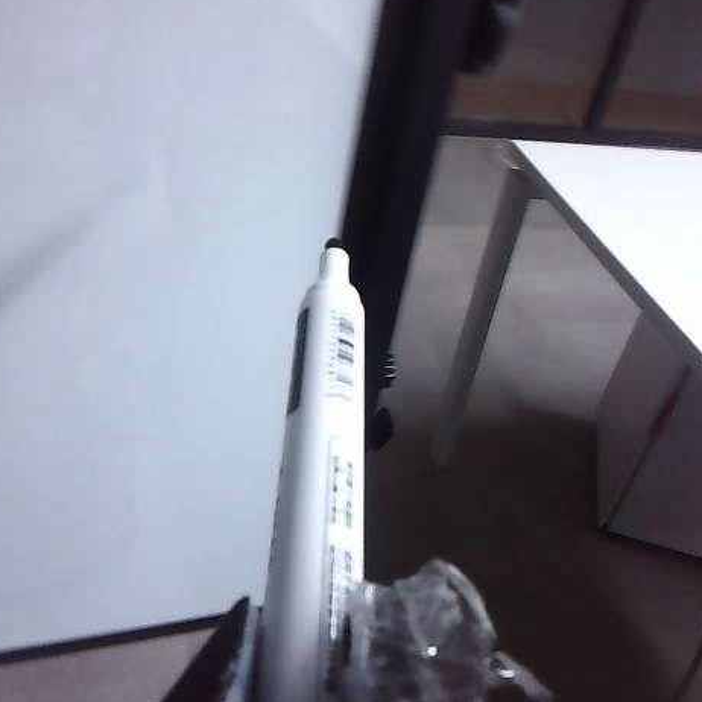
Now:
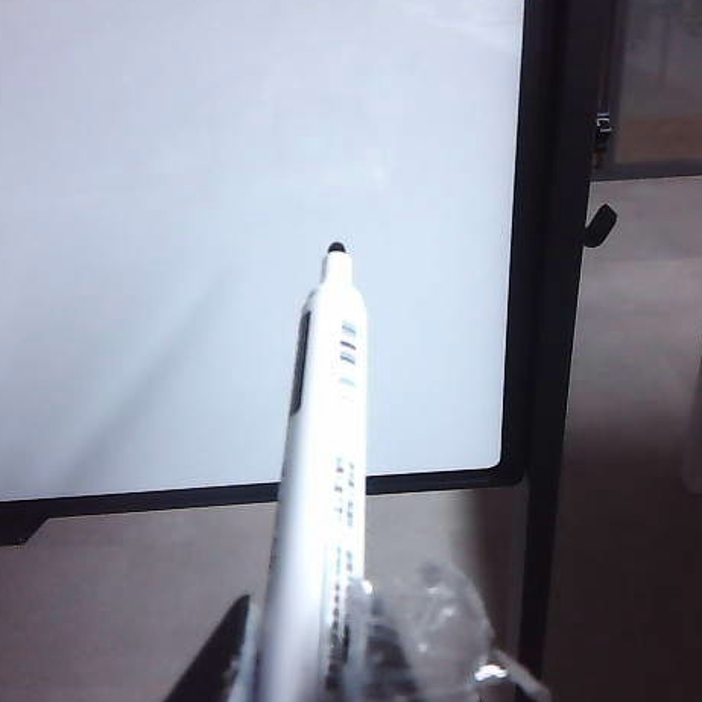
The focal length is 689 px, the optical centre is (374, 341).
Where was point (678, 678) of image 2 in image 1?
hidden
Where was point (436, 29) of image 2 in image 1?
[256, 308]
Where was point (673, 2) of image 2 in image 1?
out of view
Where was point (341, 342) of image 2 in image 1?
moved
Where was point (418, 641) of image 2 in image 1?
moved
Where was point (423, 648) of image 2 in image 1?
moved
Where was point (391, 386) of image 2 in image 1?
[191, 557]
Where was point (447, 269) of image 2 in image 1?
[252, 473]
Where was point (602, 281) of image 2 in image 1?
hidden
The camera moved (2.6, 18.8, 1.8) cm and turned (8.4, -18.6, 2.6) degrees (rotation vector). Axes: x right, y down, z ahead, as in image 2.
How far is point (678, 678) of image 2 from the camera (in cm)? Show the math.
Match in image 1: hidden, so can't triangulate
Depth ≈ 107.7 cm
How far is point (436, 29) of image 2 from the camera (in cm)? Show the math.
Match in image 1: (256, 308)
Lens distortion: small
With the camera's turn undone = (256, 308) rotated by (-8.4, 18.6, -2.6) degrees = (483, 410)
Disparity in y = 410 − 29 = 381 px
Pixels from centre = 410 − 341 = 69 px
Depth = (focal length × move down − pixels from centre × move ahead) ÷ disparity = (689 × 18.8 − 69 × 1.8) ÷ 381 = (12953.2 − 124.2) ÷ 381 = 12829 ÷ 381 = 33.7 cm
